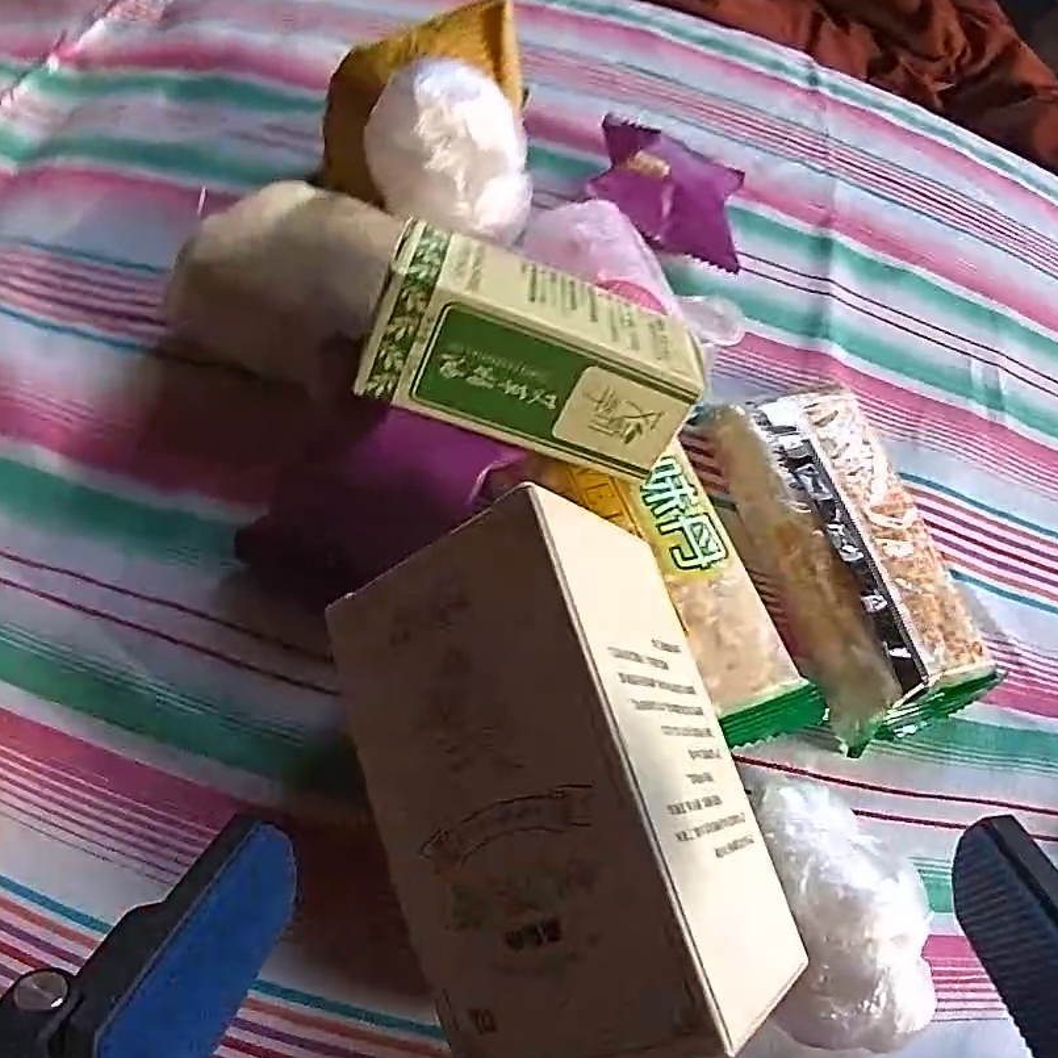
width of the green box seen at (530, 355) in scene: 4cm
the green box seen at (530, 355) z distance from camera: 16cm
